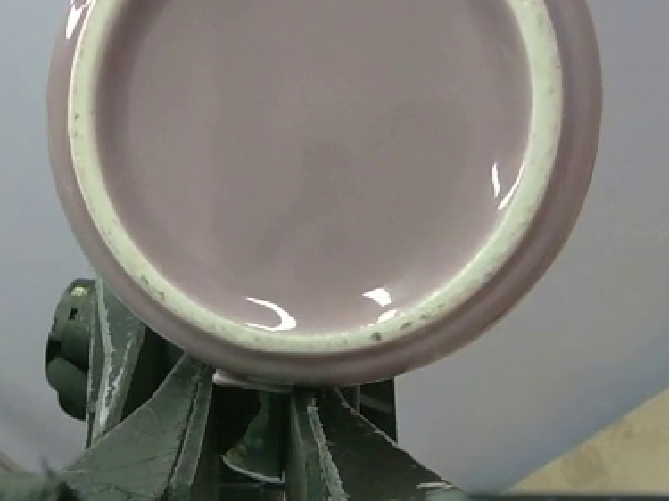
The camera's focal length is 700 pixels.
The estimated depth of the surface at (x=206, y=451) from the camera is 92 mm.
The straight-line distance between the surface at (x=598, y=29) and the surface at (x=238, y=279) is 608 mm.
The distance between the lens and the surface at (x=250, y=451) is 127 mm.
The actual distance between the surface at (x=357, y=296) and the surface at (x=605, y=471) is close to 677 mm.
Looking at the surface at (x=238, y=279) and the surface at (x=605, y=471), the one further back is the surface at (x=605, y=471).
By my estimate, the surface at (x=598, y=29) is 631 mm from the camera.
